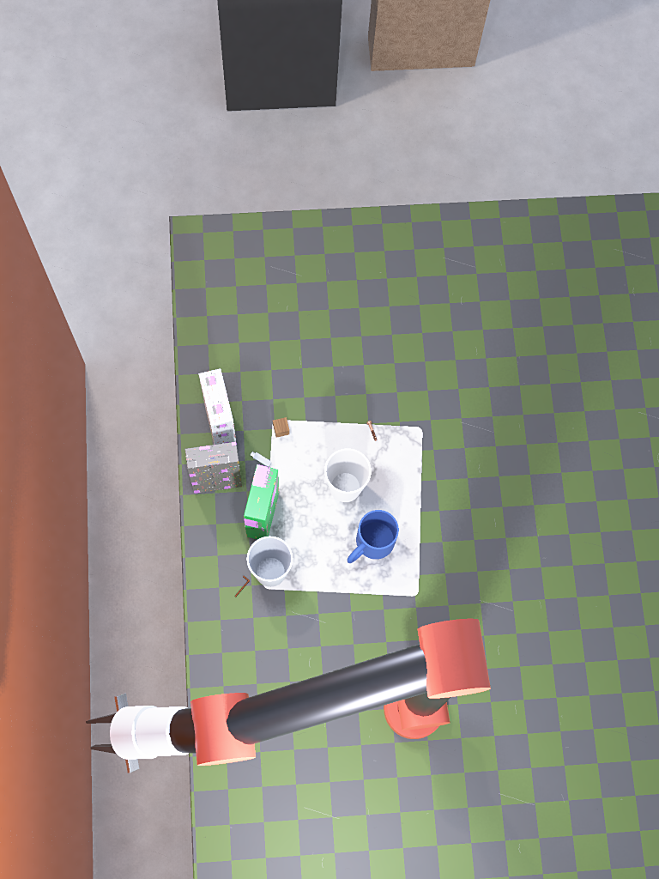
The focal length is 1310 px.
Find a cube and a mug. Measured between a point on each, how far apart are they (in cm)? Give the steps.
Cube: pixel (281, 427), depth ≈ 234.6 cm
Mug: pixel (375, 536), depth ≈ 231.4 cm
Offset in the image plane ≈ 25.5 cm
Depth offset = 234.6 − 231.4 = 3.2 cm
Straight-line distance = √(offset in the image plane² + depth offset²) = √(25.5² + 3.2²) = 25.7 cm
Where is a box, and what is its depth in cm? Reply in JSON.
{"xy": [262, 502], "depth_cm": 216.8}
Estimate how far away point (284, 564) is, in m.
2.28
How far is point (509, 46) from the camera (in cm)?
353.9
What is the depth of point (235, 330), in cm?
242.8
